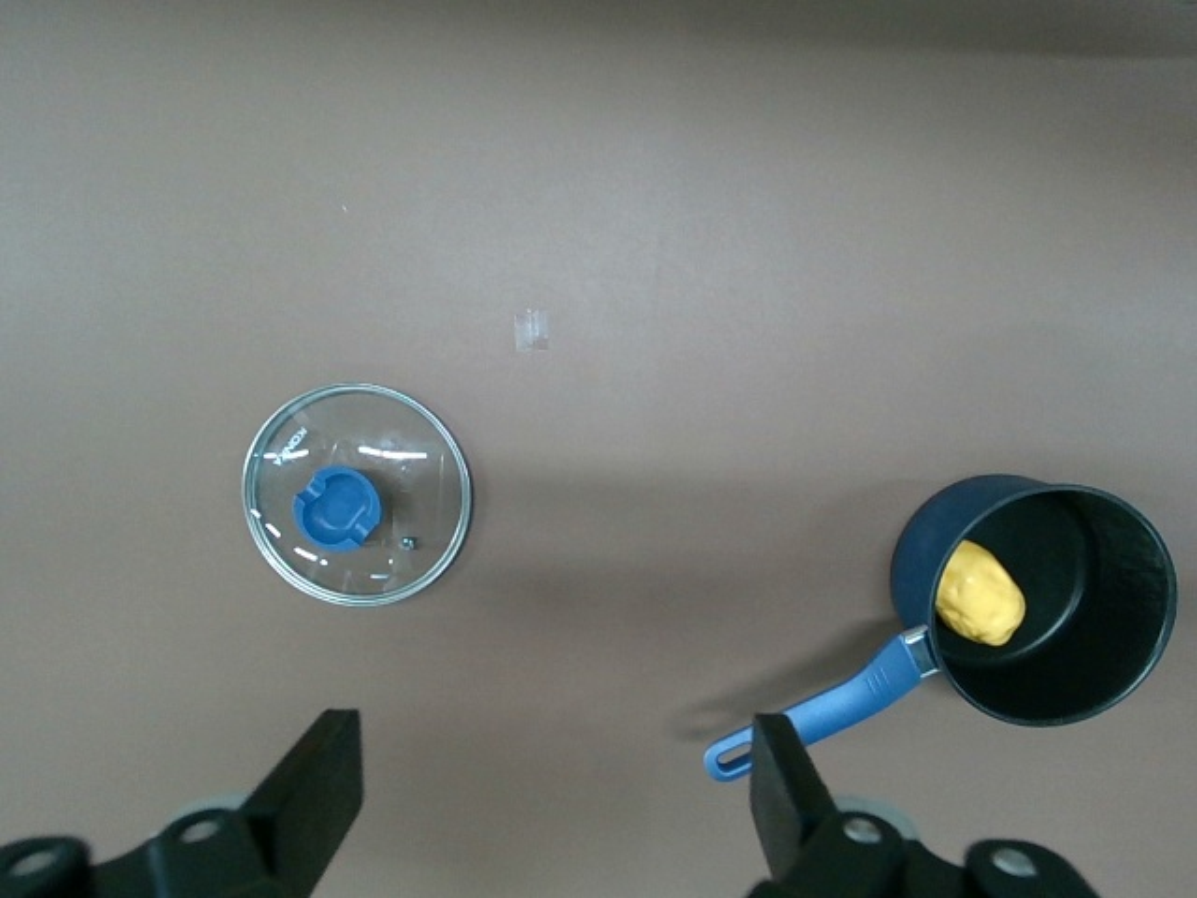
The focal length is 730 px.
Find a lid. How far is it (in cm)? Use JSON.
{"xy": [356, 496], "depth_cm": 50.4}
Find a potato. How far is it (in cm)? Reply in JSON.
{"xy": [979, 595], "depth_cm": 51.2}
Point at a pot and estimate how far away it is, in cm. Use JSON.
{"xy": [1074, 627], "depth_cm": 55.6}
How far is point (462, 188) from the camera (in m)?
0.523
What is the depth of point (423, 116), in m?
0.516
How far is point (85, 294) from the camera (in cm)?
53.0
